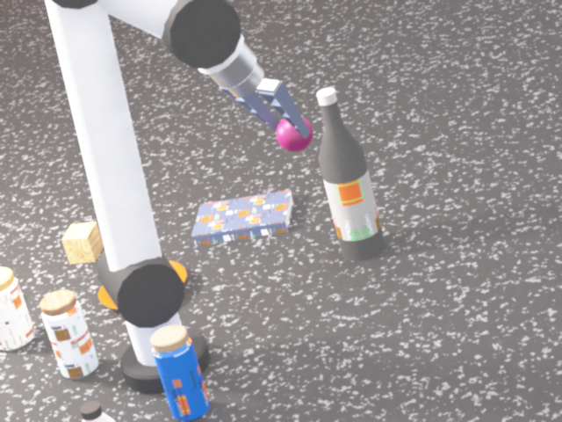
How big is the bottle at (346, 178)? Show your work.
Real size ≈ 30.6 cm
Edge pixels: (325, 89), (365, 259)
Apparent size = sqrt((365 - 325)^2 + (259 - 89)^2) = 175 px
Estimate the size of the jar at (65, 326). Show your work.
Real size ≈ 14.6 cm
Edge pixels: (54, 292), (83, 377)
Apparent size = sqrt((83 - 54)^2 + (377 - 292)^2) = 90 px
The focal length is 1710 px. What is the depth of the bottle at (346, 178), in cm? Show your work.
Distance = focal length * real size / apparent size = 1710 * 30.6 / 175 = 299.0 cm
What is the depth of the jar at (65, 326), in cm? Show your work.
Distance = focal length * real size / apparent size = 1710 * 14.6 / 90 = 277.4 cm
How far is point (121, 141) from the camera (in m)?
2.518
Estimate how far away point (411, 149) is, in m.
3.218
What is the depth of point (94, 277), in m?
3.063
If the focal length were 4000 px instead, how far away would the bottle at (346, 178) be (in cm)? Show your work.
Distance = focal length * real size / apparent size = 4000 * 30.6 / 175 = 699.4 cm
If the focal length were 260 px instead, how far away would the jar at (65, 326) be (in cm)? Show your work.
Distance = focal length * real size / apparent size = 260 * 14.6 / 90 = 42.2 cm
